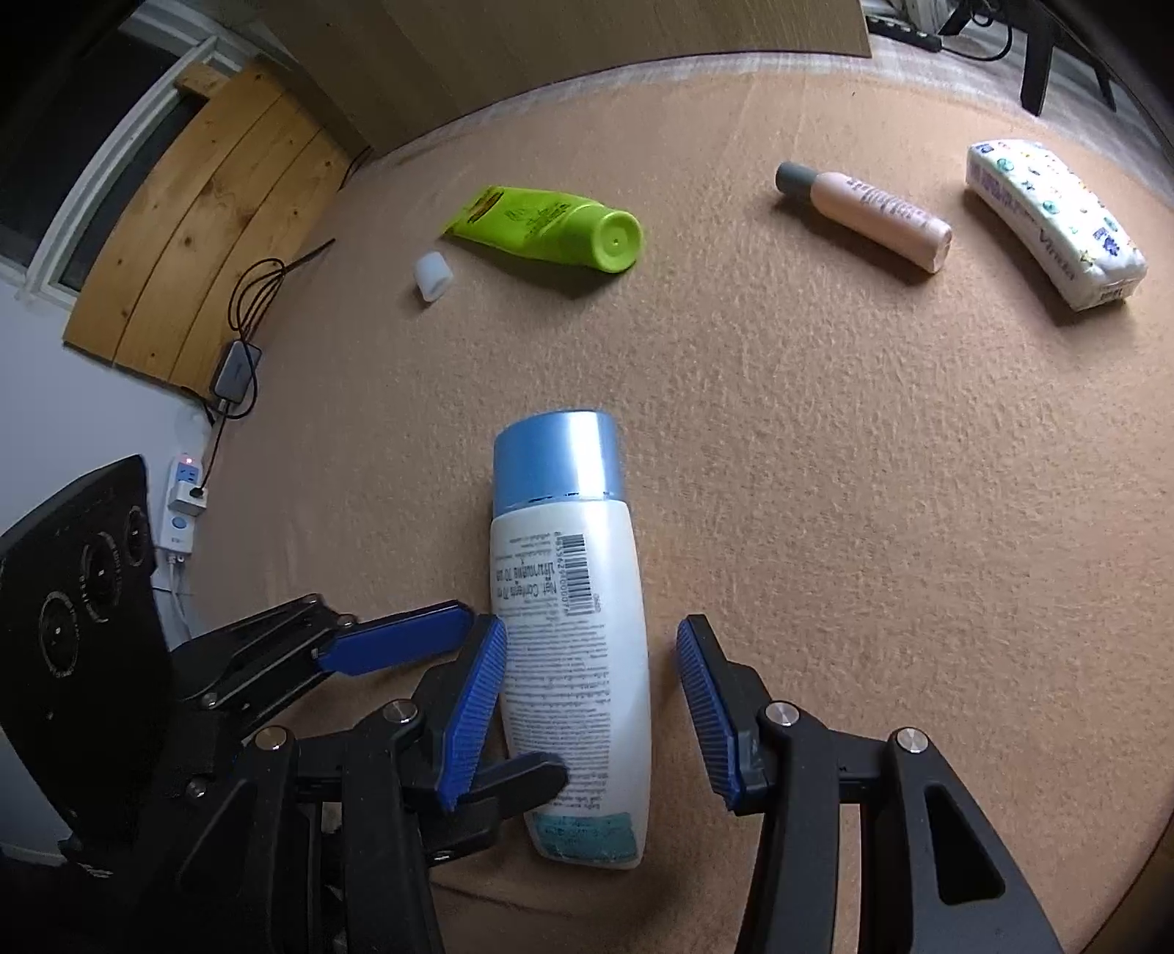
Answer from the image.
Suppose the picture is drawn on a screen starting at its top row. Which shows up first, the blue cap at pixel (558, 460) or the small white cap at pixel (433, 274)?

The small white cap.

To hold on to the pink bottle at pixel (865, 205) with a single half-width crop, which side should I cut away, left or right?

Left.

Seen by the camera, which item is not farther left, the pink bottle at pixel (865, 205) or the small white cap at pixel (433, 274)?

The pink bottle.

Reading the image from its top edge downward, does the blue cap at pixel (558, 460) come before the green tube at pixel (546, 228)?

No.

